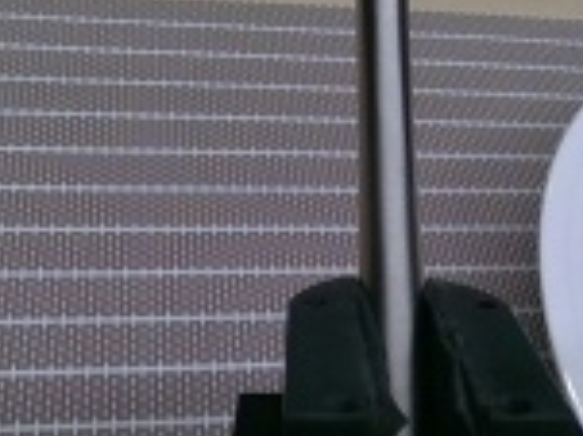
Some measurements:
Of the two, pixel (x=86, y=133) and the knife at (x=384, y=82), the one nearest the camera is the knife at (x=384, y=82).
Of the two, pixel (x=569, y=190) and pixel (x=299, y=337), the one nearest the camera is pixel (x=299, y=337).
Measured from the camera, pixel (x=256, y=341) is 184 mm away.
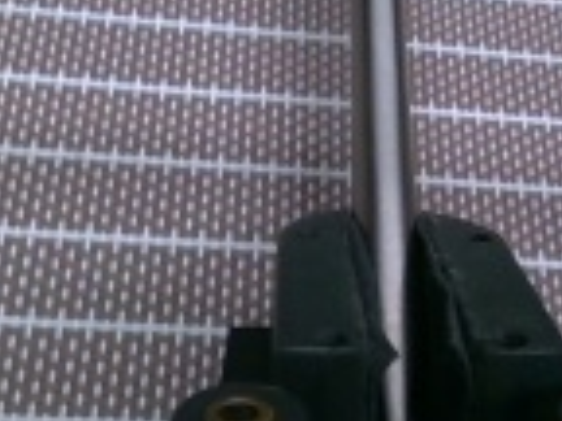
Of the two, the mat at (x=76, y=87) and the knife at (x=376, y=13), the one nearest the camera is the knife.
Measured from the camera, pixel (x=9, y=329) is 108 mm away.
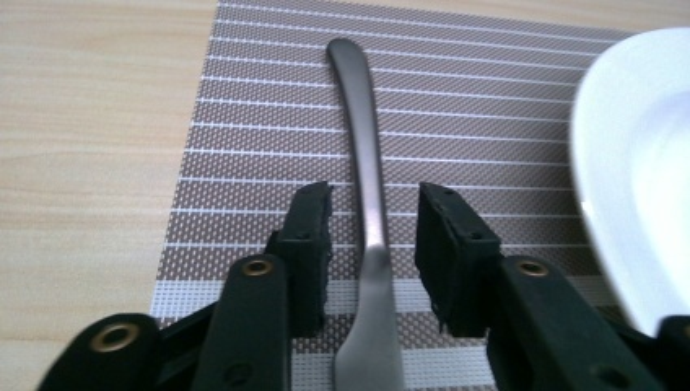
Measured from the camera, the placemat at (x=244, y=147) is 139 mm away.
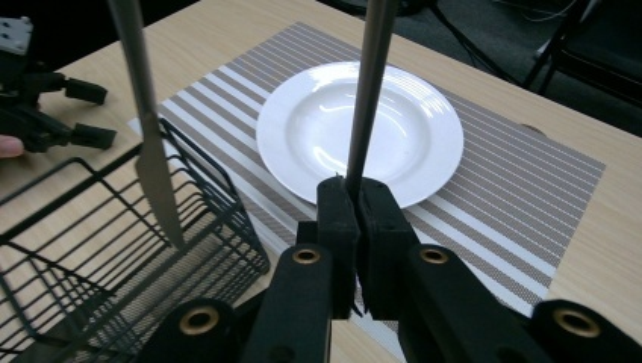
Measured from the camera, the knife at (x=147, y=142) is 199 mm away.
